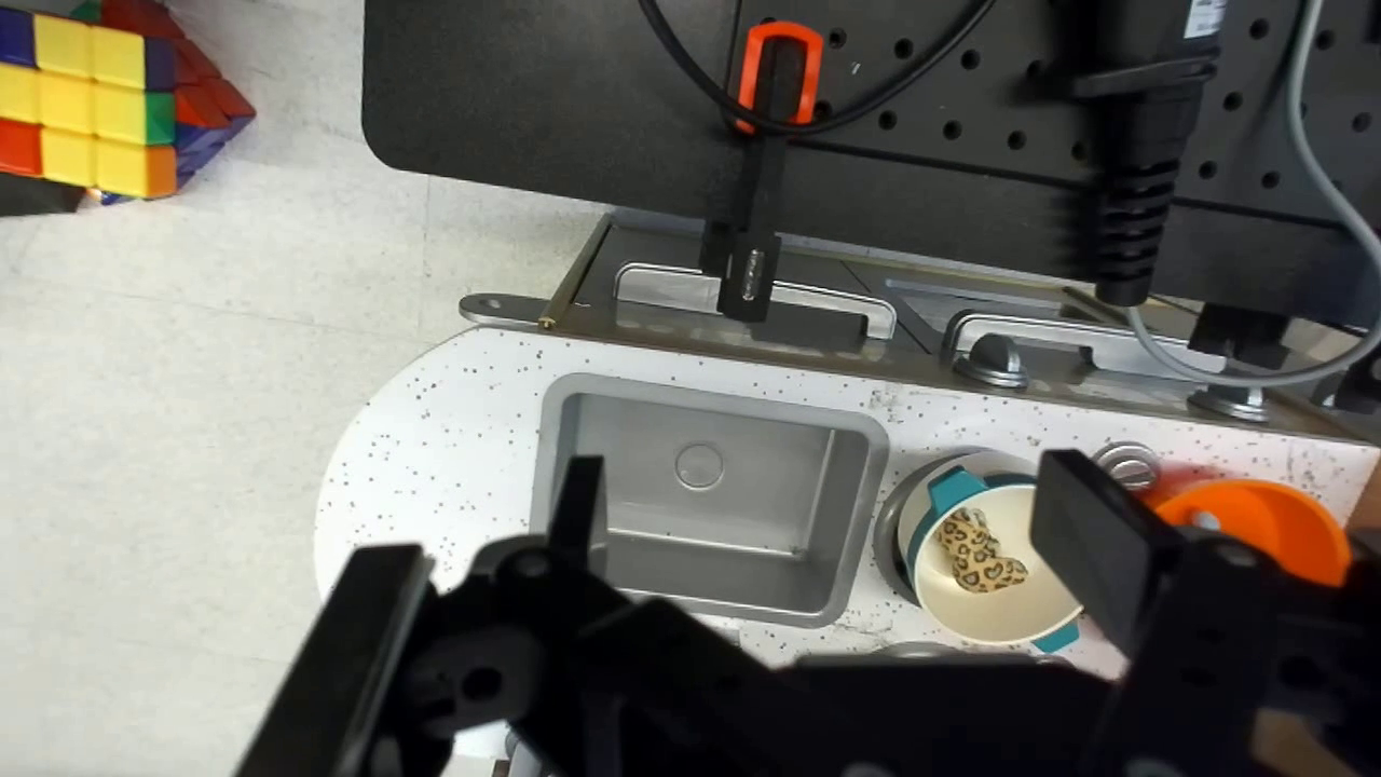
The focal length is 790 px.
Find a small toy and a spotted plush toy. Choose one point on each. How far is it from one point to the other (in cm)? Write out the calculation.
Small toy: pixel (122, 109), depth ≈ 92.9 cm
Spotted plush toy: pixel (985, 570), depth ≈ 58.3 cm
Difference across the image ≈ 99.6 cm
Depth difference = 92.9 − 58.3 = 34.6 cm
Straight-line distance = √(difference across the image² + depth difference²) = √(99.6² + 34.6²) = 105.4 cm
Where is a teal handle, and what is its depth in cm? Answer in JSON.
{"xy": [1062, 638], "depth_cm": 61.2}
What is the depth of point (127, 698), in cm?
150.3
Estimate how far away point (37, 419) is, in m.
1.295
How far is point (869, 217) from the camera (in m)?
0.354
